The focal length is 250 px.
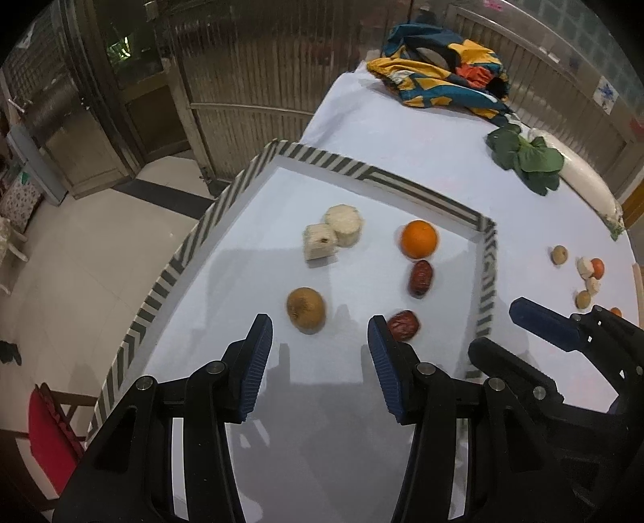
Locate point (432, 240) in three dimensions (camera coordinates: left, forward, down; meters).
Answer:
(-0.091, 0.183, -0.018)

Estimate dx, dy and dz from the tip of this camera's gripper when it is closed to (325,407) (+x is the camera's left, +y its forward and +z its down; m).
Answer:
(-0.005, 0.017, 0.063)

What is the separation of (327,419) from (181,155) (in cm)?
180.4

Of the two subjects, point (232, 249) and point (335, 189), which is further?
point (335, 189)

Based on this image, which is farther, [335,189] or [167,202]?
[167,202]

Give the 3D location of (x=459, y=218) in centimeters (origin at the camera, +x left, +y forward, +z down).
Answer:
(-12.9, 19.9, -4.1)

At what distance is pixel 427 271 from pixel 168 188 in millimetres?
1556

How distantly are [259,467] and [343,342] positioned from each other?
112 mm

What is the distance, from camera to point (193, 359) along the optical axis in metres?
0.16

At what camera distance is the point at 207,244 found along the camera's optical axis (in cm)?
18.7

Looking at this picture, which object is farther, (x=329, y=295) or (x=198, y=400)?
(x=329, y=295)

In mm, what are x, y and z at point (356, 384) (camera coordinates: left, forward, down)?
(-26, 155, 84)

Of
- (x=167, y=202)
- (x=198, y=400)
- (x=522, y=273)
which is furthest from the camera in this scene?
(x=167, y=202)

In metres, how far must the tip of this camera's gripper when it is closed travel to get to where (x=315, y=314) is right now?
0.02

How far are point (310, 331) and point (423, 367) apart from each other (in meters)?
0.10

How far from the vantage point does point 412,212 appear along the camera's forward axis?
0.22 m

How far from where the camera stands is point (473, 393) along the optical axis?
0.216ft

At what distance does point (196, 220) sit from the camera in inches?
45.84

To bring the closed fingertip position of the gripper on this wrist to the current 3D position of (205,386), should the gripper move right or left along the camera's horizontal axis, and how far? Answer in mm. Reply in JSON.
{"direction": "left", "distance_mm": 36}

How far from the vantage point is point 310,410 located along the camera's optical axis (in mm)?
146

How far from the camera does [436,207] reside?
203mm

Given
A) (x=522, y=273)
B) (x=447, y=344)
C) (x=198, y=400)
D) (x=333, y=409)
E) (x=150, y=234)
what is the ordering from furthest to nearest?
(x=150, y=234) > (x=522, y=273) > (x=447, y=344) > (x=333, y=409) > (x=198, y=400)

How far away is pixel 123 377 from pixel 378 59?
20.22 inches

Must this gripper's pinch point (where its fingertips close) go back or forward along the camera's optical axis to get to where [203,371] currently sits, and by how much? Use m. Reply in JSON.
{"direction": "back", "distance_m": 0.056}

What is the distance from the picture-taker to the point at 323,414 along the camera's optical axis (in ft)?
0.47

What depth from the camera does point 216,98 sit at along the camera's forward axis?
0.69 metres
